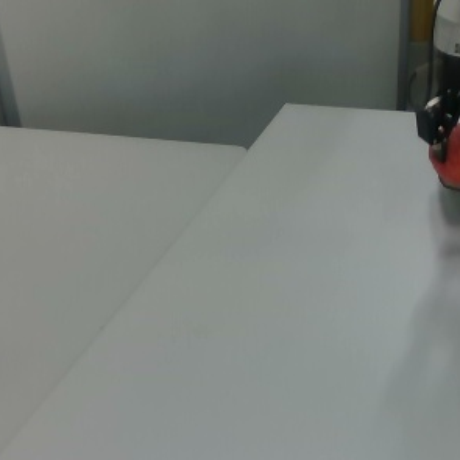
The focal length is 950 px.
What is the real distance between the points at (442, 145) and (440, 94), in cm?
7.8
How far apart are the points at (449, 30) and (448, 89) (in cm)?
9.1
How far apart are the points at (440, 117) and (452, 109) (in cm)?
2.4
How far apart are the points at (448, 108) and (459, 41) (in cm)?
11.1
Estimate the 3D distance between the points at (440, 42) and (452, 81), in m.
0.057
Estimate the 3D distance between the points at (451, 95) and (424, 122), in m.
0.047
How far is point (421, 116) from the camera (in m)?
1.266
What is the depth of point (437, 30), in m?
1.188
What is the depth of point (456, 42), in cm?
117.3
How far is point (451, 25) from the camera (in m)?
1.159
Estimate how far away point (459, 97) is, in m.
1.259
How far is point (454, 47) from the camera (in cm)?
117.9
